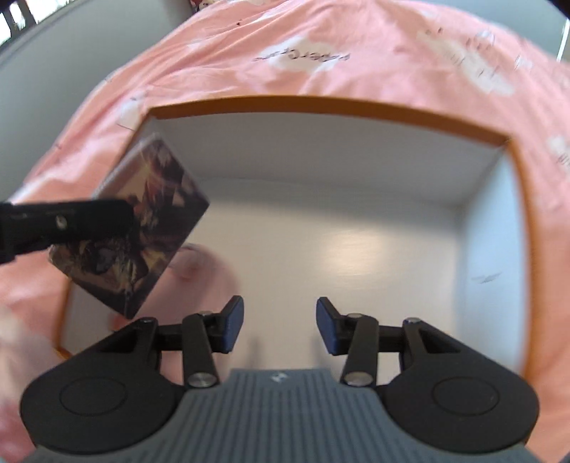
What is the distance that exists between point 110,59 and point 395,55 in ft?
4.803

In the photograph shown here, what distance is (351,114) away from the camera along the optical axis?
5.71 inches

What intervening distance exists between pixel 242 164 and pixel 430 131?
0.151 metres

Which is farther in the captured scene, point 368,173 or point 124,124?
point 124,124

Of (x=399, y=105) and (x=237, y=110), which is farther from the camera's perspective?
(x=237, y=110)

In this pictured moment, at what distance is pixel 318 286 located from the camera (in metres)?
0.193

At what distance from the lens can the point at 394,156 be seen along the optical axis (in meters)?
0.167

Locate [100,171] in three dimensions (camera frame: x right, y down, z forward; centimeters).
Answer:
(-19.2, -7.3, 23.3)

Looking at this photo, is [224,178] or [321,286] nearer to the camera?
[321,286]

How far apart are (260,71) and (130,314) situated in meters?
0.384

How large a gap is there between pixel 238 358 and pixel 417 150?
0.190 meters

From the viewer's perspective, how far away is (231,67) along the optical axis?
1.152 feet

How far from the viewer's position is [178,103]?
165 mm

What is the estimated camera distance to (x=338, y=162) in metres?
0.191

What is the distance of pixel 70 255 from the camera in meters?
0.089

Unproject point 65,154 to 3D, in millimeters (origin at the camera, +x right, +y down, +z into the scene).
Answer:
(-391, -157, 350)

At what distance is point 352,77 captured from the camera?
1.051ft

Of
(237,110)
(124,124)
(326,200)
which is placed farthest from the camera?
(124,124)

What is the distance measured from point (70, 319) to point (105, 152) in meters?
0.200

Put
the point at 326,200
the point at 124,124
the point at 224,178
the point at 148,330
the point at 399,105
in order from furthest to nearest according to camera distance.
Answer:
the point at 124,124, the point at 224,178, the point at 326,200, the point at 399,105, the point at 148,330

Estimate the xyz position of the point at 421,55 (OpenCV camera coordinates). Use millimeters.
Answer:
(234, -307, 318)

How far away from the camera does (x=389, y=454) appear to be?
0.033 meters

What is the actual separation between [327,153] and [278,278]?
0.325 ft
